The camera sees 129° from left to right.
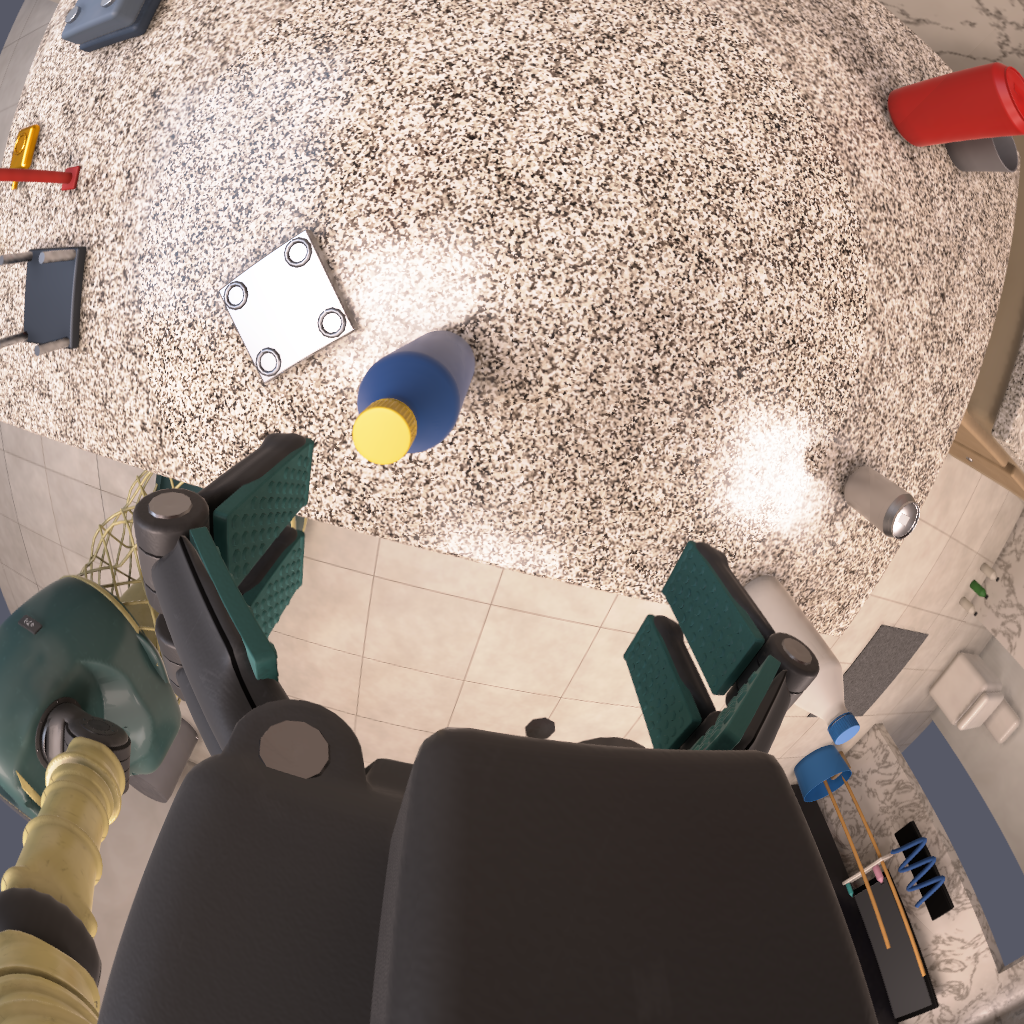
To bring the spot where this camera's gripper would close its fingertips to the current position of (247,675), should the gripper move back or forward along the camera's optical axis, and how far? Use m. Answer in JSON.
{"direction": "back", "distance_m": 0.083}

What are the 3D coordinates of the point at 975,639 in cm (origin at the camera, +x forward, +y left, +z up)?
(208.2, -353.3, -97.2)

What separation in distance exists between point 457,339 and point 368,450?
22.6cm

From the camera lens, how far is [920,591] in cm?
178.3

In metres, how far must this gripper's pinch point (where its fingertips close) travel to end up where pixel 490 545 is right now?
0.442

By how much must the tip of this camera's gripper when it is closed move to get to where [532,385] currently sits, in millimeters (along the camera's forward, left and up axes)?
(349, -29, 153)

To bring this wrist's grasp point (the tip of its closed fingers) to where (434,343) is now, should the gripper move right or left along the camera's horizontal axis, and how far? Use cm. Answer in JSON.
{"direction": "left", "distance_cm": 5.5}

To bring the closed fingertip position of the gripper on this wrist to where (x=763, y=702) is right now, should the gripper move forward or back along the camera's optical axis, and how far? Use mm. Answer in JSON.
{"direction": "back", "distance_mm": 62}

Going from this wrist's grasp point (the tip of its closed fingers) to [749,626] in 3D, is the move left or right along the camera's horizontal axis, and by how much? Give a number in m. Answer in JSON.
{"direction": "right", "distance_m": 0.064}

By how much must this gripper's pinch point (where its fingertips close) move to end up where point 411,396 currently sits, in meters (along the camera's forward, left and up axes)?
(0.132, 0.054, 0.086)

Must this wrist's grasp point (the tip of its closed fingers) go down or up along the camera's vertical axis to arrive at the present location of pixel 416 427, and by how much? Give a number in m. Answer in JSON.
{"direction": "up", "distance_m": 0.064}

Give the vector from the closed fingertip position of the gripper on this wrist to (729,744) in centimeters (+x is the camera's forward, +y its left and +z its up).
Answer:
(-7.1, -4.4, -2.4)

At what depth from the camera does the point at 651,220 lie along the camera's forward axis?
1.307 ft

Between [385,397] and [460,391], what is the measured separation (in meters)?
0.067

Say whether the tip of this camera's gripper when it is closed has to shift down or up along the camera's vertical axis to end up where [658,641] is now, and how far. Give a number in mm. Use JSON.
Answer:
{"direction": "down", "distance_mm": 25}

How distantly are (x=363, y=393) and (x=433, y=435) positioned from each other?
5.5 cm

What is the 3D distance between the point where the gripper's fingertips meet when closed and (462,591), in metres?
1.557

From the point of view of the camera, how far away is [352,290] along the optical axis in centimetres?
42.9

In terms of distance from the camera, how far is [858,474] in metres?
0.511

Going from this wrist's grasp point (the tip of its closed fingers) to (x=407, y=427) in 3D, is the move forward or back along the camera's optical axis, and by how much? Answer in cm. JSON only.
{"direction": "forward", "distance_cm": 10.2}
